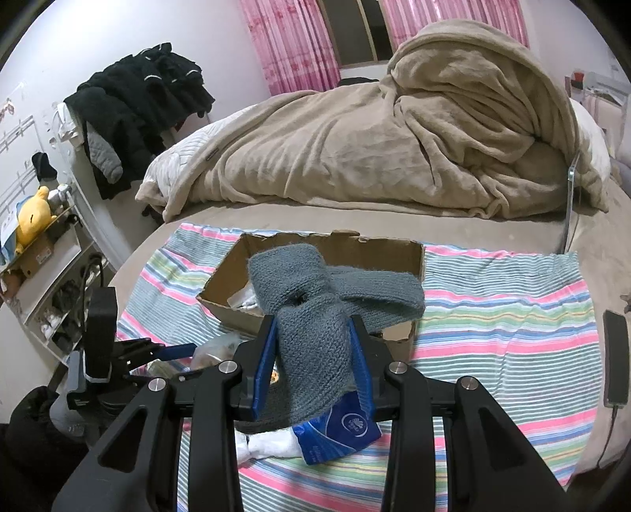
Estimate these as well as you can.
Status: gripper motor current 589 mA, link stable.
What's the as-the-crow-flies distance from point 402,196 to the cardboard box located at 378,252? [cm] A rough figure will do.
23

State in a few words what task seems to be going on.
Moving a grey knitted item with a gripper

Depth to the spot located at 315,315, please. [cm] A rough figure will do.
12

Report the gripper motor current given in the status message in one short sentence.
The gripper motor current is 589 mA.

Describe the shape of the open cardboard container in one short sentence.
It is a rectangular box with an open top.

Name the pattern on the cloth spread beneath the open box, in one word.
Striped

